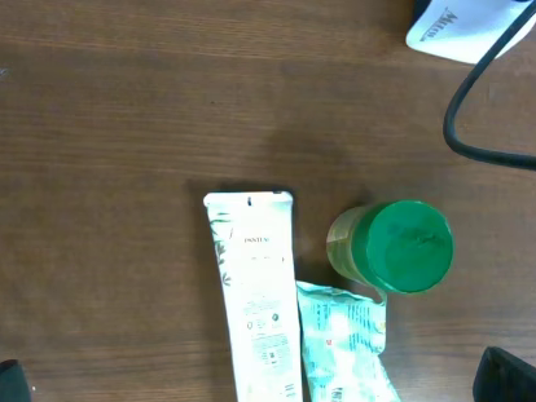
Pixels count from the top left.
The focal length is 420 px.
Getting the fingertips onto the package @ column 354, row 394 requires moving 9.1 centimetres right, 19.5 centimetres down and 17.6 centimetres forward.
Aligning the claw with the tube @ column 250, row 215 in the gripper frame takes 0.7 centimetres right and 6.5 centimetres down.
